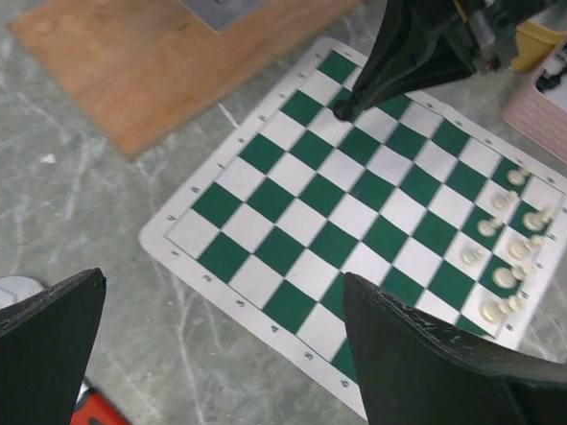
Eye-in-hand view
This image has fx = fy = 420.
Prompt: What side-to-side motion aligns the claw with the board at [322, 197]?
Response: 3.4 inches to the right

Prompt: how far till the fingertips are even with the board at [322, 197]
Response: 8.1 inches

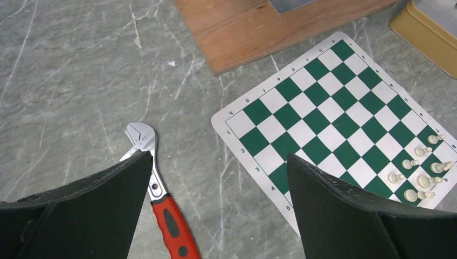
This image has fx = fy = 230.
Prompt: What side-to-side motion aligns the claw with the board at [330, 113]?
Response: 7.3 inches to the right

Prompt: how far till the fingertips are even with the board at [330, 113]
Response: 8.0 inches

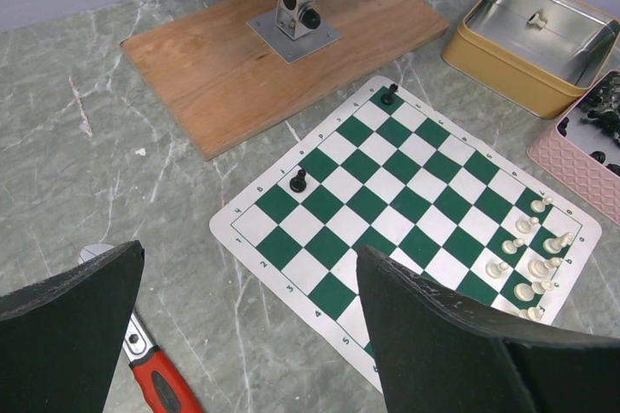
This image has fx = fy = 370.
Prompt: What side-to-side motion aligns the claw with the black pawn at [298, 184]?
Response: 1.7 inches to the right

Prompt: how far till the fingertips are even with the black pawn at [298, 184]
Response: 8.3 inches

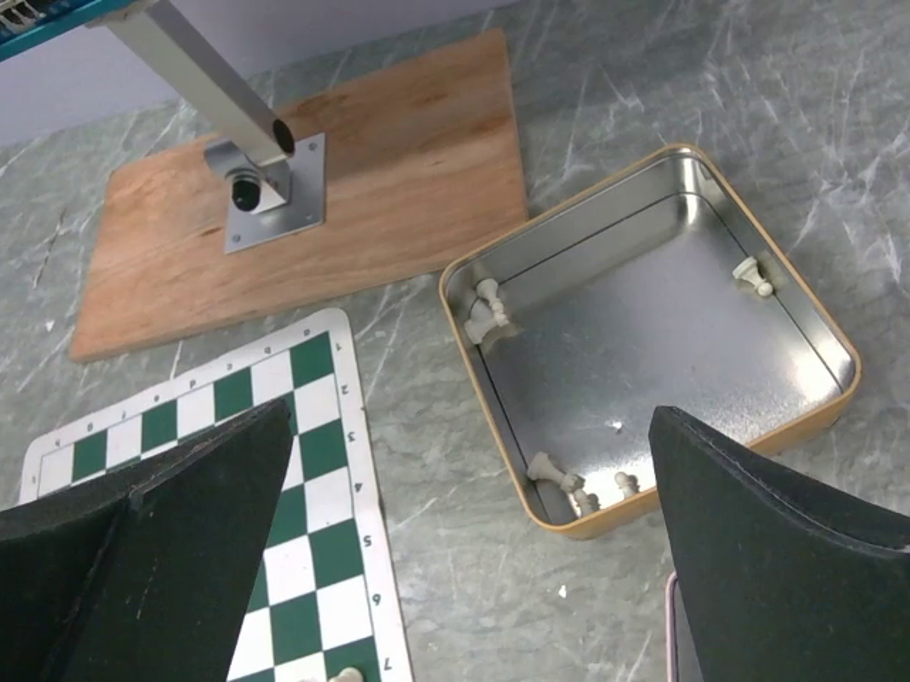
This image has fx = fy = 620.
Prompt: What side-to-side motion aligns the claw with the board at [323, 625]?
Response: 4.0 inches to the left

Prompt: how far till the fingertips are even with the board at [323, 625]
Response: 1.2 inches

